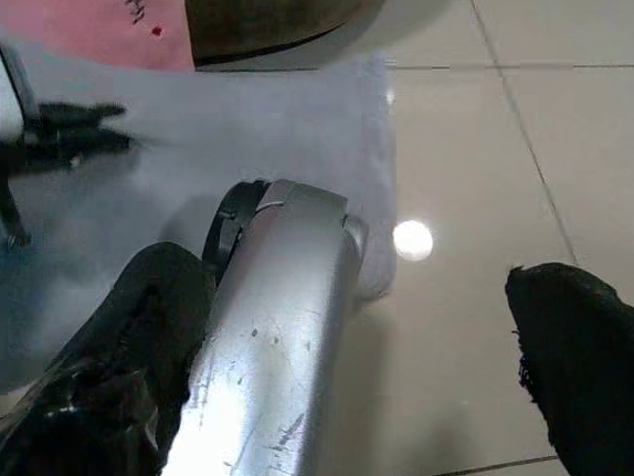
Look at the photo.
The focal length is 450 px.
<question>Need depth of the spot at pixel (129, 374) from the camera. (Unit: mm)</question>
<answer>65 millimetres</answer>
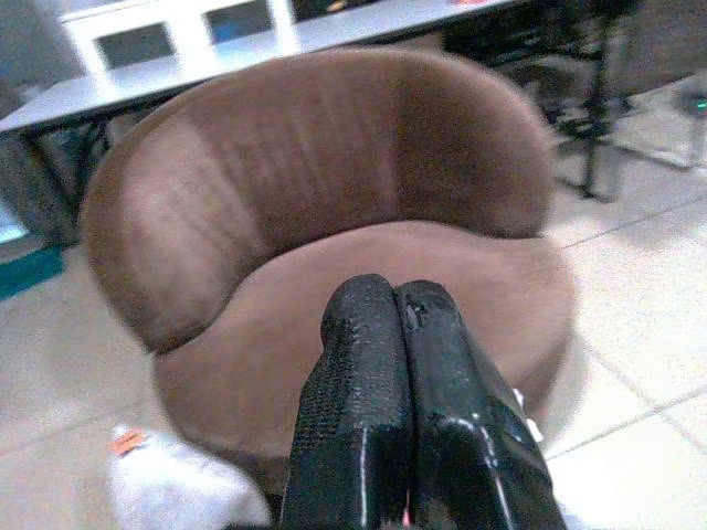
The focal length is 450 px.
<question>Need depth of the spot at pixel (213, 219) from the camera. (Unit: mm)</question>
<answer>859 millimetres</answer>
